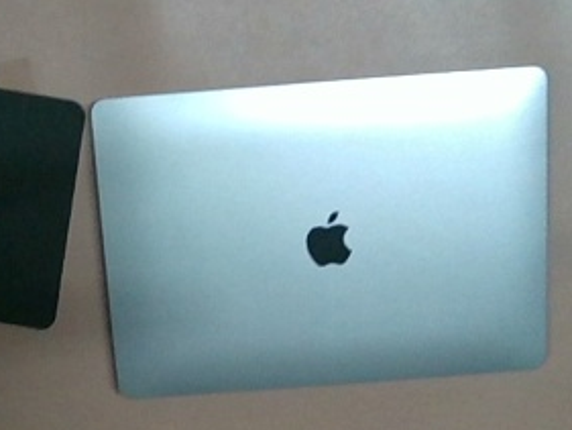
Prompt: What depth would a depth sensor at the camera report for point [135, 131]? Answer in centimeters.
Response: 51.6 centimetres

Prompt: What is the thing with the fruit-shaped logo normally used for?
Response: Computing, such as writing or browsing

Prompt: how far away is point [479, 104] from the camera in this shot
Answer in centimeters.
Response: 54.6 centimetres

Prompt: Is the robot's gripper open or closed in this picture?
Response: No gripper is visible

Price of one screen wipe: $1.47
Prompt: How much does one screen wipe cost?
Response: One screen wipe costs $1.47.

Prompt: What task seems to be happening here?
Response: No task is clearly under way; the items are just lying on a surface.

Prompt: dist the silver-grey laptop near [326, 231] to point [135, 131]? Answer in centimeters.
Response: 14.6 centimetres

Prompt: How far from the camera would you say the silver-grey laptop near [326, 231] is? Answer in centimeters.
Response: 54.6 centimetres

